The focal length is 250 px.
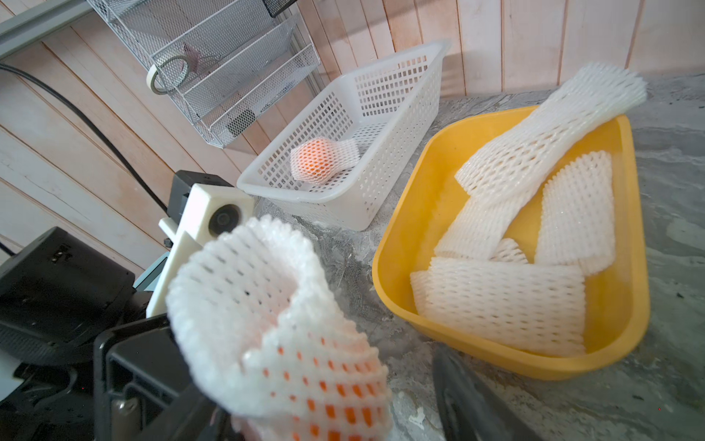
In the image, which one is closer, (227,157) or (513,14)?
(513,14)

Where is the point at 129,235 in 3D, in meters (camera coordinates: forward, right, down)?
(0.560, -0.474, 0.037)

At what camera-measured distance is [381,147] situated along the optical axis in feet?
0.98

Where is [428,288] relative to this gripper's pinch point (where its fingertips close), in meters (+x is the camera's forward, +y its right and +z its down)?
(0.116, 0.077, 0.006)

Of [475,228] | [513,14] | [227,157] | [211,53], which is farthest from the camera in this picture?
[227,157]

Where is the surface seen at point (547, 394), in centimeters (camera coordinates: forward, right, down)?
(16.9, 14.4, 11.3)

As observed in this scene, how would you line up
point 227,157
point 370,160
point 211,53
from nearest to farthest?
point 370,160
point 211,53
point 227,157

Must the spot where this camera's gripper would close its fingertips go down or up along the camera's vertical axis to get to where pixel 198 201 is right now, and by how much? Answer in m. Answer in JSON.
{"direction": "up", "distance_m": 0.059}

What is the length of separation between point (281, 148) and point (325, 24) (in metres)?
0.36

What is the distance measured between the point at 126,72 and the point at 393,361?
68.3cm

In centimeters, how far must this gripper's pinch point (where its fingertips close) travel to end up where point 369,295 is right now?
19.6

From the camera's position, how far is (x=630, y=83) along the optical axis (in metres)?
0.19

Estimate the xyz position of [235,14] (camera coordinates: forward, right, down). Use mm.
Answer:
(505, -209, -388)

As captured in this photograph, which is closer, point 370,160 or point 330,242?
point 370,160

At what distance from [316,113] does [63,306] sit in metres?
0.47

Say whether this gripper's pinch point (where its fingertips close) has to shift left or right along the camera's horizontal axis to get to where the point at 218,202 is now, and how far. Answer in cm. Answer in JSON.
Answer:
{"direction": "left", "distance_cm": 6.7}

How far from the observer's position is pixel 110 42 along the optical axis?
481 millimetres

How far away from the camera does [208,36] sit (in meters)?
0.50

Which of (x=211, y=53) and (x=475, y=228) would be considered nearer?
(x=475, y=228)

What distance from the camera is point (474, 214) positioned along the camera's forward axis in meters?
0.25

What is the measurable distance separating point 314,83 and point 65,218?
652 mm

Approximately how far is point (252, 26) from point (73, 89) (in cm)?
36.0

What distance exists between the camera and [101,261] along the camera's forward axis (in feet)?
0.52

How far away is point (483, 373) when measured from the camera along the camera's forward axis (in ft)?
0.63

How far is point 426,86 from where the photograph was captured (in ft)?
1.18

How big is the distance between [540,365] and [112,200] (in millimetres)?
719

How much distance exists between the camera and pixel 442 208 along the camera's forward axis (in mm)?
308
